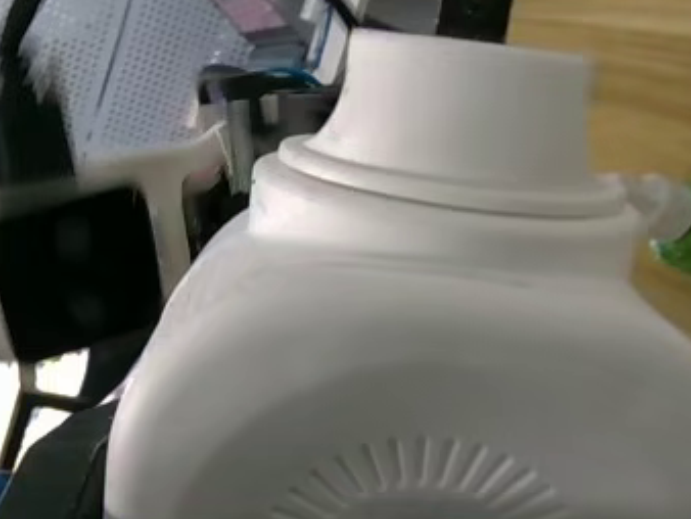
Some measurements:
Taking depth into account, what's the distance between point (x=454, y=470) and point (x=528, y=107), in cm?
3.1 centimeters.
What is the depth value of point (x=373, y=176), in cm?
6.8 centimeters.
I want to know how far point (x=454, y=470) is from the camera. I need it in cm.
6.6 centimeters.
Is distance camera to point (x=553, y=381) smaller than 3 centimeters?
No.
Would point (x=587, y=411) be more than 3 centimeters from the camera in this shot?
Yes.
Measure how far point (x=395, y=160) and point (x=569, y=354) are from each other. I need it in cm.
2.2 centimeters.
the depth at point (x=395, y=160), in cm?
6.9 centimeters.
